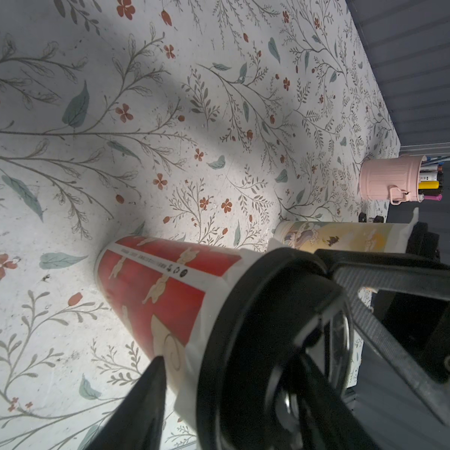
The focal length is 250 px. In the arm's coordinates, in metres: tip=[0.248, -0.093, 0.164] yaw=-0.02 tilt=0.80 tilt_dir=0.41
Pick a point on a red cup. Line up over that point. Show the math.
Red cup: pixel (155, 297)
Spot straight below the gripper: (227, 367)
Offset right in the image: about -0.003 m
Offset up in the image: about 0.012 m
Image right, in the arm's axes = (cos(yaw), sin(yaw)) = (cos(-0.02), sin(-0.02)) = (1.000, -0.020)
Image up, in the arm's axes = (-sin(yaw), cos(yaw)) = (0.020, 1.000)
Move = offset right * image right + offset up * image up = -0.003 * (1.000, -0.020) + 0.012 * (0.020, 1.000) = (-0.003, 0.012) m
New position = tip + move = (0.248, -0.093) + (-0.003, 0.012) = (0.245, -0.081) m
Length of the move = sqrt((-0.003)^2 + 0.012^2) = 0.012 m
Lined up before moving (within 0.02 m)? 0.012 < 0.02, so yes
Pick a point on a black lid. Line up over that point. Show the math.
Black lid: pixel (257, 351)
Spot straight below the gripper: (227, 367)
Offset right in the image: about -0.002 m
Offset up in the image: about 0.015 m
Image right, in the arm's axes = (cos(yaw), sin(yaw)) = (cos(-0.02), sin(-0.02)) = (1.000, -0.020)
Image up, in the arm's axes = (-sin(yaw), cos(yaw)) = (0.020, 1.000)
Move = offset right * image right + offset up * image up = -0.002 * (1.000, -0.020) + 0.015 * (0.020, 1.000) = (-0.002, 0.015) m
New position = tip + move = (0.248, -0.093) + (-0.002, 0.015) = (0.246, -0.078) m
Length of the move = sqrt((-0.002)^2 + 0.015^2) = 0.015 m
Lined up before moving (within 0.02 m)? 0.015 < 0.02, so yes
